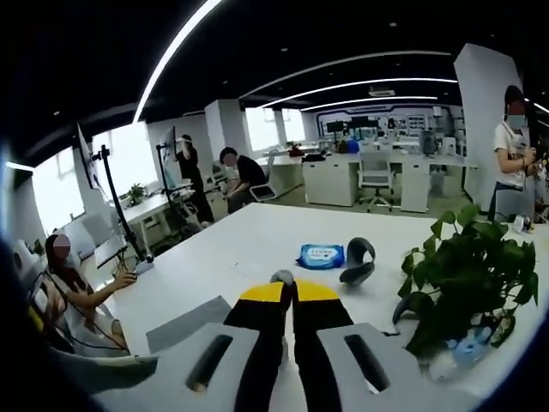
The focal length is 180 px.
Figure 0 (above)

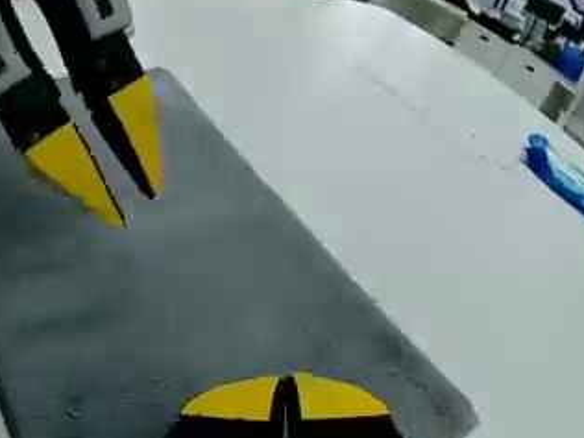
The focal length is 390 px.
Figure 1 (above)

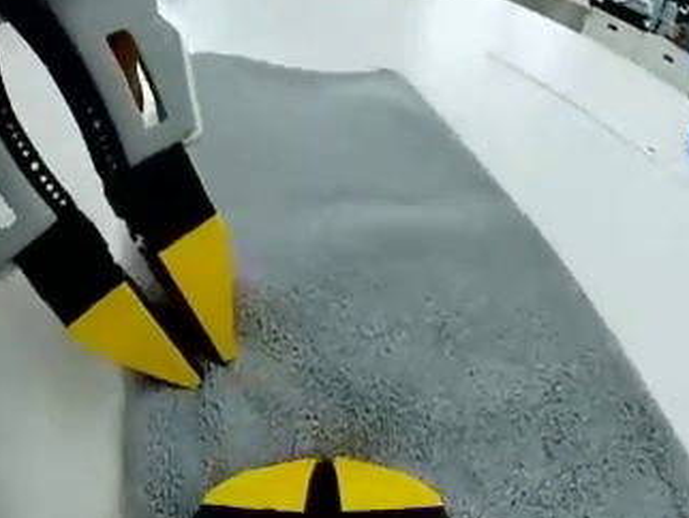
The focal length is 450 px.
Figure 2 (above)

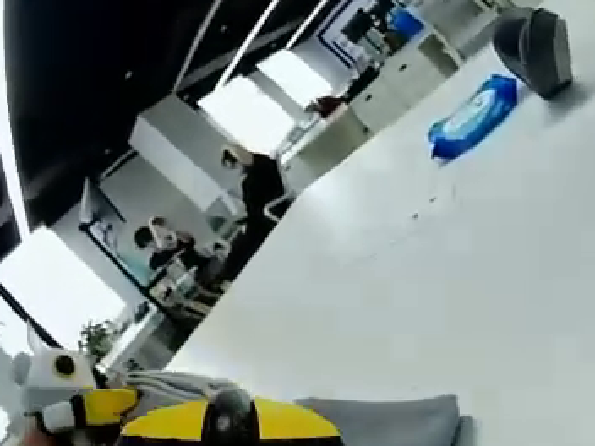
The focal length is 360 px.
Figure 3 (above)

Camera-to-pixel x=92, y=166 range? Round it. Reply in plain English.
About 14 ft from the camera.

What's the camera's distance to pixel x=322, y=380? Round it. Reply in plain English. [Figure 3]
Looks like 1 ft.

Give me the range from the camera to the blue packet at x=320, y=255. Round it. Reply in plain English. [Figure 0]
I'd estimate 2 ft.

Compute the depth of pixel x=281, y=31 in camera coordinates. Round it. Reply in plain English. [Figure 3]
Close to 19 ft.

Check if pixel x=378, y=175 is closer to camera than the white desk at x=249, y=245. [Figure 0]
No.

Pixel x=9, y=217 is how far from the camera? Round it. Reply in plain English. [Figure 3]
About 10 ft.

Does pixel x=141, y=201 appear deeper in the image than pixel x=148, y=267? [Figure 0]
Yes.

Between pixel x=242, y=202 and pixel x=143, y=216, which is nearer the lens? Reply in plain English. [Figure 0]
It looks like pixel x=143, y=216 is nearer.

